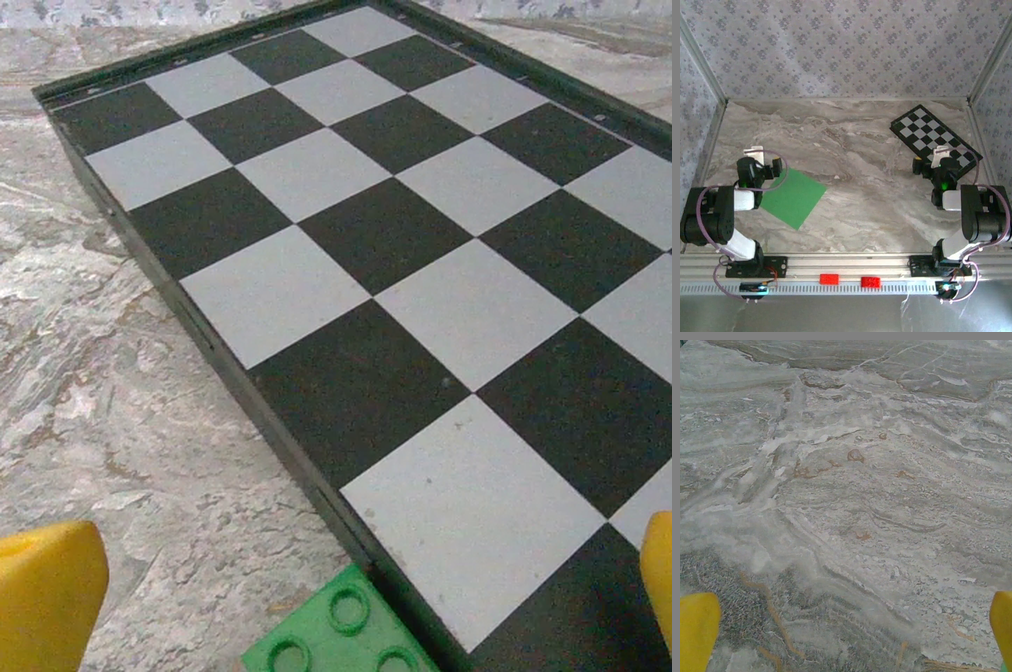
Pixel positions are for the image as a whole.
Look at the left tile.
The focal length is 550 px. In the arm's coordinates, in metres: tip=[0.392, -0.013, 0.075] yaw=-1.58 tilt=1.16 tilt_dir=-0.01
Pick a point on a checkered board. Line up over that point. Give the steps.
Checkered board: at (452, 239)
Going straight down, the gripper lands at: (376, 595)
Offset right in the image ≈ 0.025 m
Offset up in the image ≈ 0.097 m
Image right, in the arm's axes = (cos(yaw), sin(yaw)) = (cos(-1.58), sin(-1.58)) = (-0.009, -1.000)
Image up, in the arm's axes = (-sin(yaw), cos(yaw)) = (1.000, -0.009)
Move = offset right * image right + offset up * image up = 0.025 * (-0.009, -1.000) + 0.097 * (1.000, -0.009) = (0.097, -0.026) m
Target = tip + move = (0.392, -0.013) + (0.097, -0.026) = (0.489, -0.039) m
Distance to move = sqrt(0.097^2 + (-0.026)^2) = 0.100 m
Lined up already (within 0.02 m)? 0.100 >= 0.02, so no
